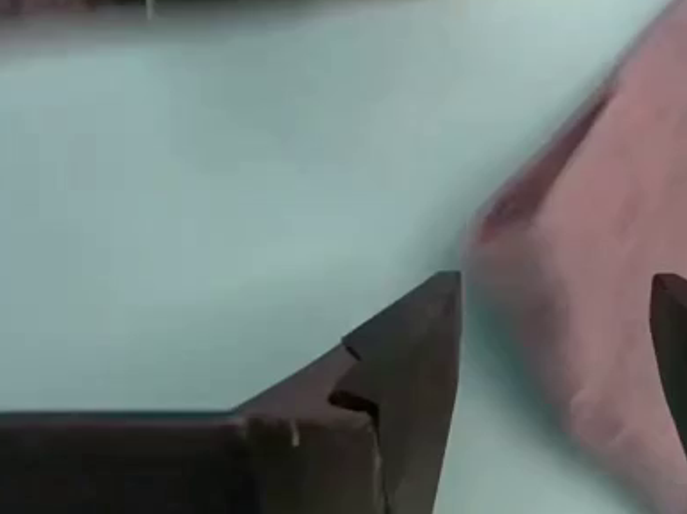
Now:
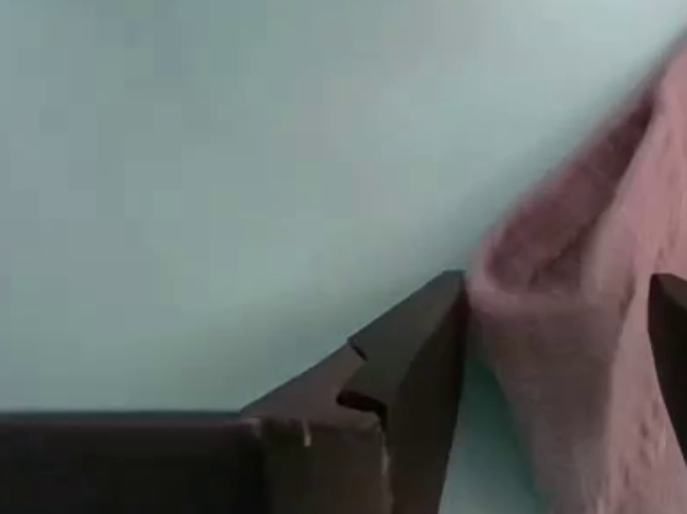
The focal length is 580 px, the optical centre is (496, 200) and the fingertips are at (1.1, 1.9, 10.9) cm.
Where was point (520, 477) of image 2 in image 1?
[524, 396]
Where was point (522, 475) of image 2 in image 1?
[525, 394]
